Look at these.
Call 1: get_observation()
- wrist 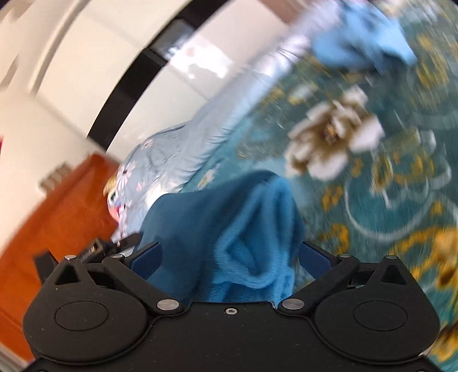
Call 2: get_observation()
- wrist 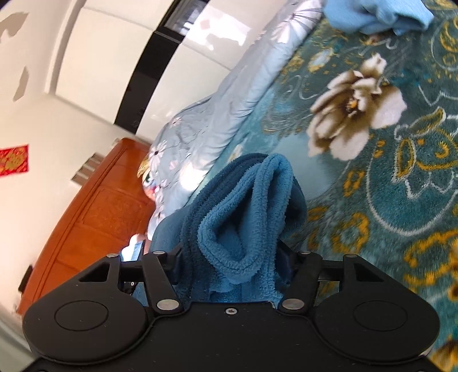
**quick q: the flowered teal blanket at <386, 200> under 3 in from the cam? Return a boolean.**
False

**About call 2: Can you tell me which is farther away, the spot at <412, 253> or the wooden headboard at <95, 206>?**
The wooden headboard at <95, 206>

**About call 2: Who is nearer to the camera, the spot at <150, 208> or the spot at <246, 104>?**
The spot at <246, 104>

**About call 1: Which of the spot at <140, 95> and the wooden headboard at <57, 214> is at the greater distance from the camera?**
The spot at <140, 95>

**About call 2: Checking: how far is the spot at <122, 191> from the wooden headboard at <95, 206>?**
9 in

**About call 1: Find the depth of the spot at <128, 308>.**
2 in

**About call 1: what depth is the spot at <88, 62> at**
55 in

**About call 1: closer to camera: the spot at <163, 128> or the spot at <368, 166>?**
The spot at <368, 166>

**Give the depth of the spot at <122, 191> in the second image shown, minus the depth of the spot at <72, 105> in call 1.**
-11 in

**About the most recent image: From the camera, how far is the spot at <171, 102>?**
71 in

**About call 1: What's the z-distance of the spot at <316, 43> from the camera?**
12 in

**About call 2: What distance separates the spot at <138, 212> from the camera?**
51 in

